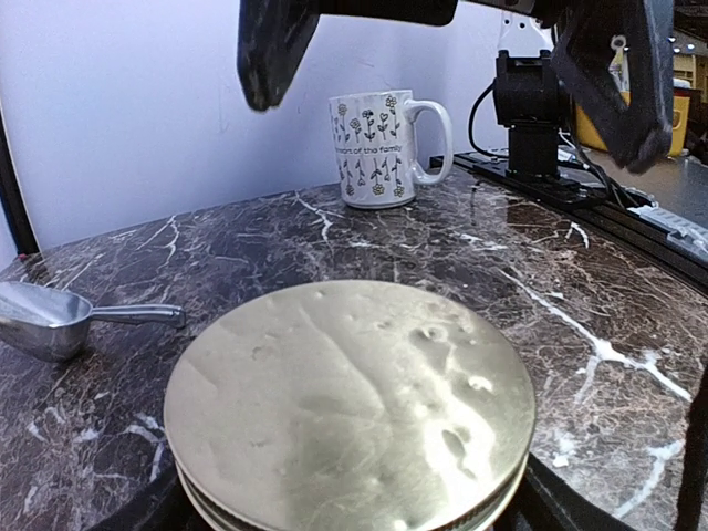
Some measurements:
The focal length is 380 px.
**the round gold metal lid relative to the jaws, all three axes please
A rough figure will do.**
left 0 centimeters; up 3 centimeters; back 1 centimeter

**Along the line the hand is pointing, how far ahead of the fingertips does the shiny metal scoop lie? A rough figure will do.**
8 centimeters

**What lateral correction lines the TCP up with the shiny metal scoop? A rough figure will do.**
left 19 centimeters

